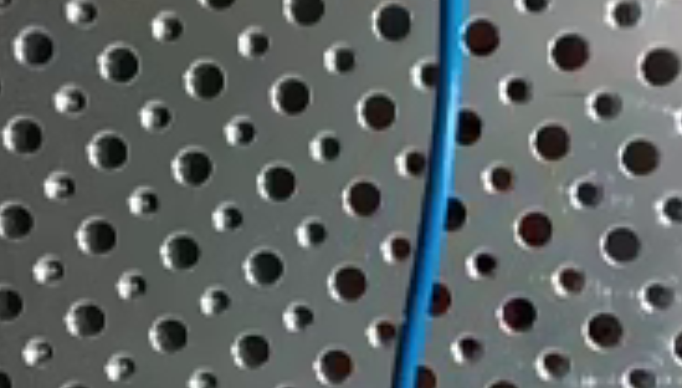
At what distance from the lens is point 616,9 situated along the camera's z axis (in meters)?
0.253

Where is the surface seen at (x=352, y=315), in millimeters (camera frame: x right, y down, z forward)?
(3, 28, 261)

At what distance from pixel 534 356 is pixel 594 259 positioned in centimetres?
2.6

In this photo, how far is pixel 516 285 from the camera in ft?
0.838

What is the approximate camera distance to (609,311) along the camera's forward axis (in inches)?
9.95

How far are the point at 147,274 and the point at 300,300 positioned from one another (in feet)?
0.120

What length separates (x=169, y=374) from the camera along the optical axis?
267mm

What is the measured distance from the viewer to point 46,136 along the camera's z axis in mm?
269

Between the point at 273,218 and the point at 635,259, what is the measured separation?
0.084 meters

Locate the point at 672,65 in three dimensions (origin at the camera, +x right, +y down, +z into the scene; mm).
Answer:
(74, -29, 252)

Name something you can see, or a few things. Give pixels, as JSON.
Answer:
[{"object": "blue cable", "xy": [434, 210]}]

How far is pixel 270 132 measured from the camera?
0.860 ft

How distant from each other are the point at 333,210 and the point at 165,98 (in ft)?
0.152

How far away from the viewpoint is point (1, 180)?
27.1 cm

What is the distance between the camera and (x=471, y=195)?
0.839 feet
